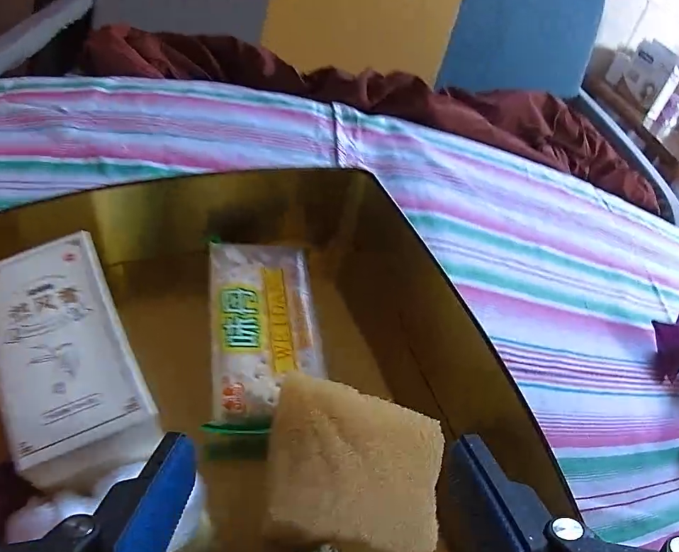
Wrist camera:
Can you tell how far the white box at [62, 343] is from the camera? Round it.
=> Roughly 0.13 m.
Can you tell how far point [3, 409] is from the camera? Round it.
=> Roughly 0.11 m.
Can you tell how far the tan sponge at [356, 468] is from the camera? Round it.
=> Roughly 0.13 m.
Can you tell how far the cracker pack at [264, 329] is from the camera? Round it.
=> Roughly 0.19 m.
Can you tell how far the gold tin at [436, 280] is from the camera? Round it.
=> Roughly 0.19 m.
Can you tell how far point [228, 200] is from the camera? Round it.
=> Roughly 0.22 m.
